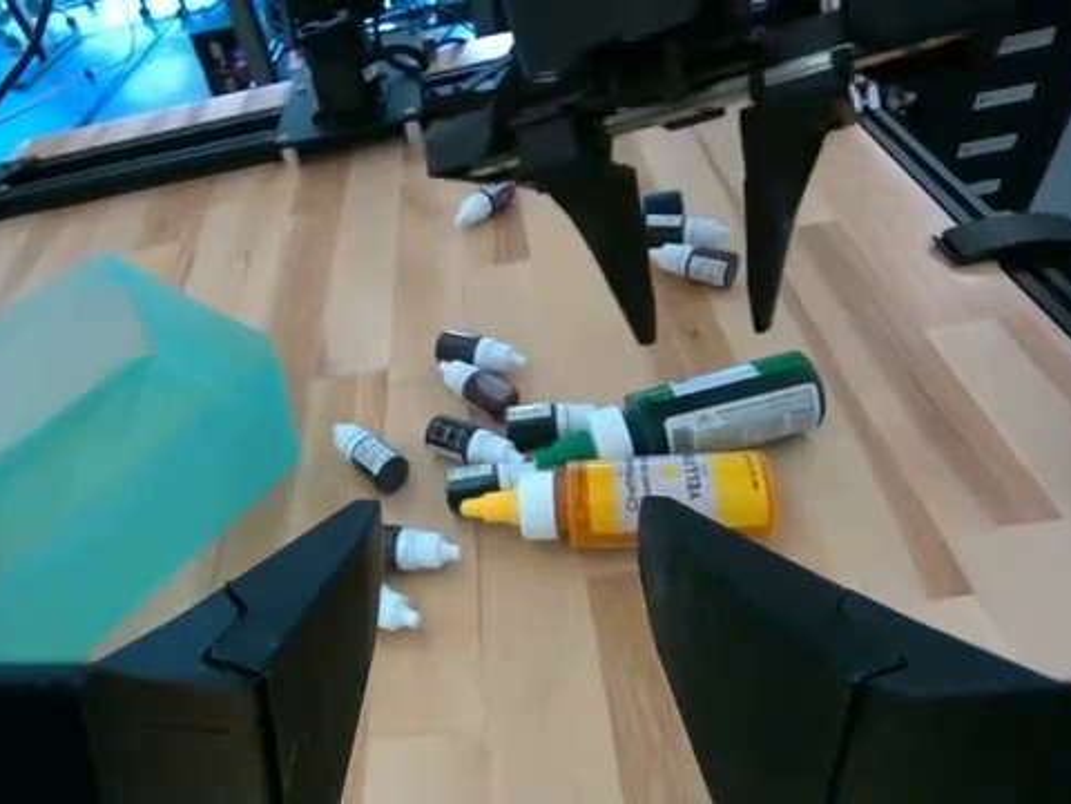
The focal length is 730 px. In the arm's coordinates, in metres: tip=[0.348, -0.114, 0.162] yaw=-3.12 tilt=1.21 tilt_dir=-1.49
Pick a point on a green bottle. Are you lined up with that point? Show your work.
Green bottle: at (726, 412)
Going straight down, the gripper lands: below the image
Error right in the image ≈ 0.084 m
Error up in the image ≈ 0.150 m
Image right, in the arm's axes = (cos(yaw), sin(yaw)) = (cos(-3.12), sin(-3.12)) = (-1.000, -0.022)
Image up, in the arm's axes = (-sin(yaw), cos(yaw)) = (0.022, -1.000)
Move = error right × image right + error up × image up = 0.084 × (-1.000, -0.022) + 0.150 × (0.022, -1.000) = (-0.081, -0.152) m
New position = tip + move = (0.348, -0.114) + (-0.081, -0.152) = (0.267, -0.266) m
Distance to move = √((-0.081)² + (-0.152)²) = 0.172 m
Lined up (within 0.02 m)? 0.172 ≥ 0.02, so no
